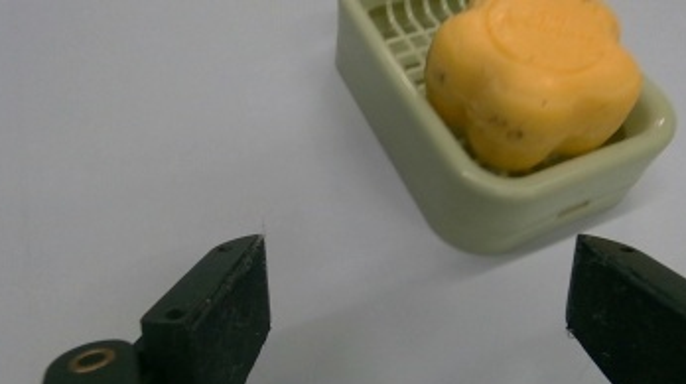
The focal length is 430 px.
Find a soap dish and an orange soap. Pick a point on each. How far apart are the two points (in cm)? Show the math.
Soap dish: pixel (505, 201), depth ≈ 12.6 cm
Orange soap: pixel (531, 79), depth ≈ 12.0 cm
Gap across the image ≈ 3.5 cm
Depth gap = 12.6 - 12.0 = 0.6 cm
Total distance = √(gap across the image² + depth gap²) = √(3.5² + 0.6²) = 3.6 cm
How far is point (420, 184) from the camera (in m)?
0.149
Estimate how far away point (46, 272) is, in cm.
13.9
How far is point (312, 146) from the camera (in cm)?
16.9
